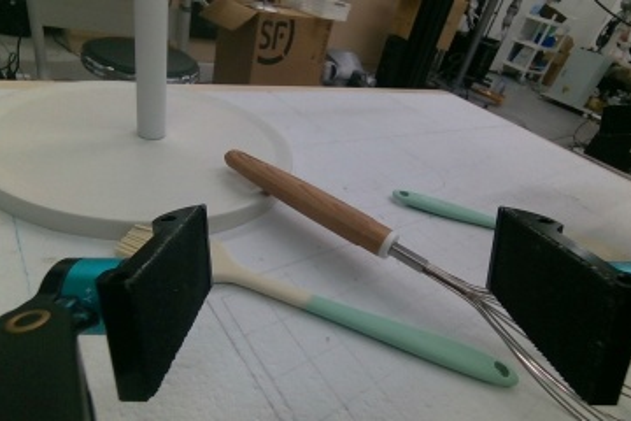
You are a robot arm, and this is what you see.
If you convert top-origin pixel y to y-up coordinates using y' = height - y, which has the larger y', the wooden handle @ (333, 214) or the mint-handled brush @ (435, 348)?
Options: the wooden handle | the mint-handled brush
the wooden handle
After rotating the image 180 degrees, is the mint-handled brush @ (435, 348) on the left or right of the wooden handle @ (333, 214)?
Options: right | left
left
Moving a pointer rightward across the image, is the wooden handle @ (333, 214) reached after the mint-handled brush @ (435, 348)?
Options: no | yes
no
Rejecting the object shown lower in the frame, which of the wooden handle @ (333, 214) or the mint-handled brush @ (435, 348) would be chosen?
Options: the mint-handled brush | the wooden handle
the wooden handle
